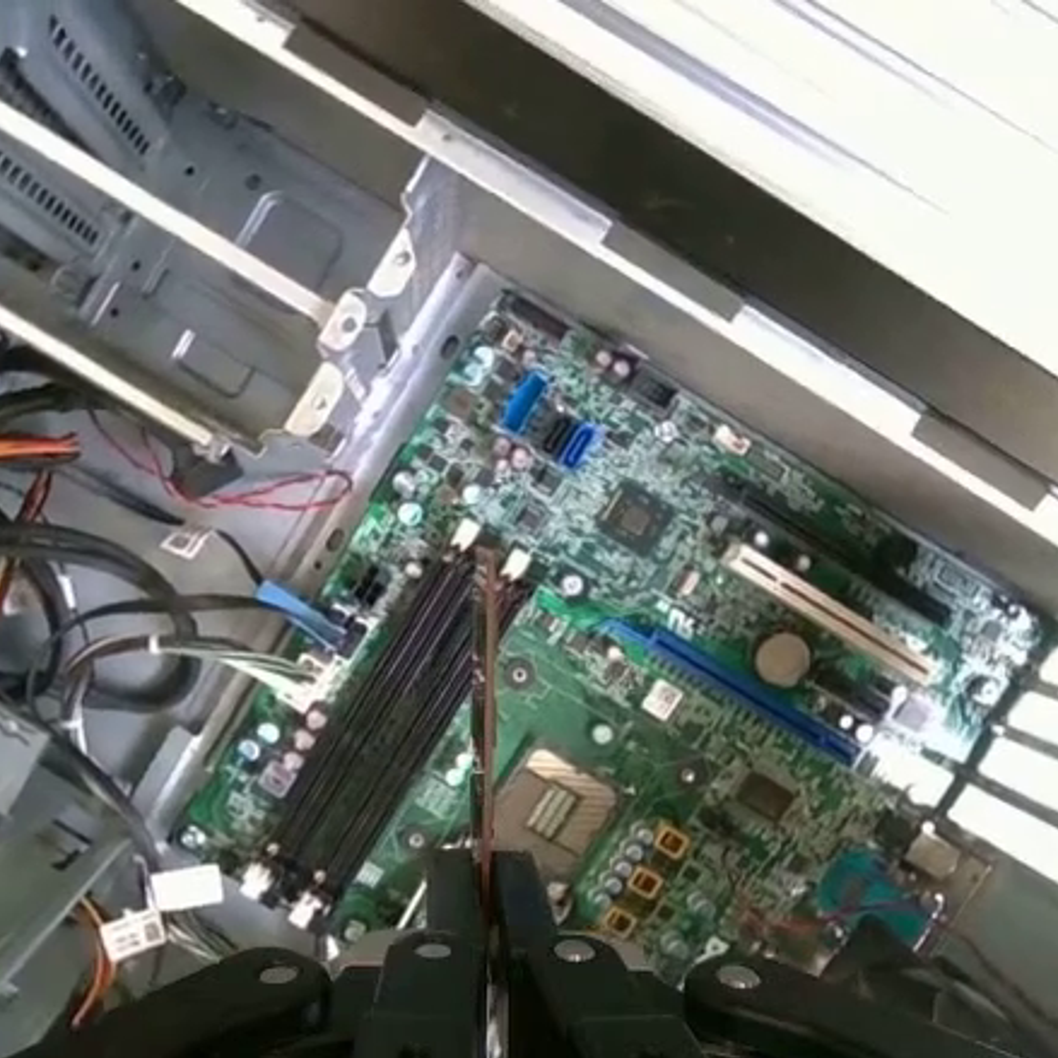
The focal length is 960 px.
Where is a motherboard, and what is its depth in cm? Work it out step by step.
Position in the image: (726, 632)
Opposite edges: (340, 562), (910, 906)
Size in the image = sqrt((910 - 340)**2 + (906 - 562)**2) = 666 px
Actual size ~ 24.6 cm
Distance = focal length * actual size / size in the image = 960 * 24.6 / 666 = 35.5 cm
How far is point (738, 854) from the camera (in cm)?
36.8
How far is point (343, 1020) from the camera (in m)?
0.11
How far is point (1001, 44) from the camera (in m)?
0.36
